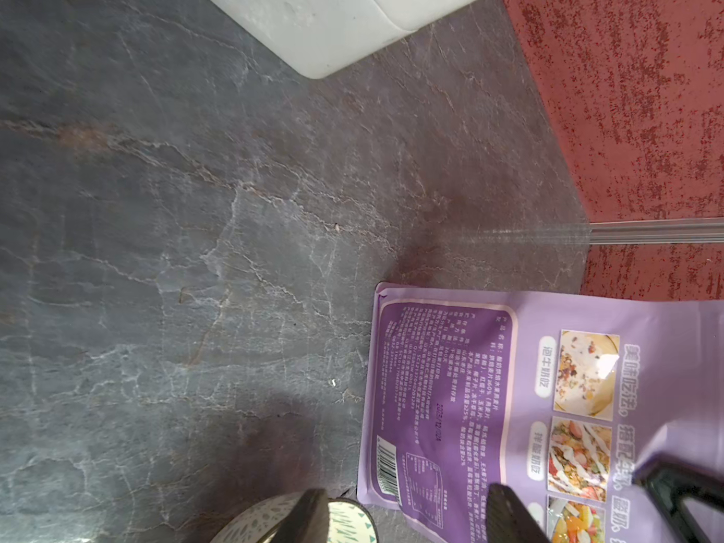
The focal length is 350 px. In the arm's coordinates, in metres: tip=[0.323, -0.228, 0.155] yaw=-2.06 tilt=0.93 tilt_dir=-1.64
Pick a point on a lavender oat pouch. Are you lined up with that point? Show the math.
Lavender oat pouch: pixel (531, 390)
Going straight down, the gripper lands at: (196, 383)
Offset right in the image ≈ 0.126 m
Offset up in the image ≈ -0.010 m
Image right, in the arm's axes = (cos(yaw), sin(yaw)) = (cos(-2.06), sin(-2.06)) = (-0.470, -0.883)
Image up, in the arm's axes = (-sin(yaw), cos(yaw)) = (0.883, -0.470)
Move = offset right × image right + offset up × image up = 0.126 × (-0.470, -0.883) + (-0.010) × (0.883, -0.470) = (-0.068, -0.107) m
Goal = tip + move = (0.323, -0.228) + (-0.068, -0.107) = (0.255, -0.335) m
Length of the move = √((-0.068)² + (-0.107)²) = 0.127 m
Lined up (within 0.02 m)? 0.127 ≥ 0.02, so no
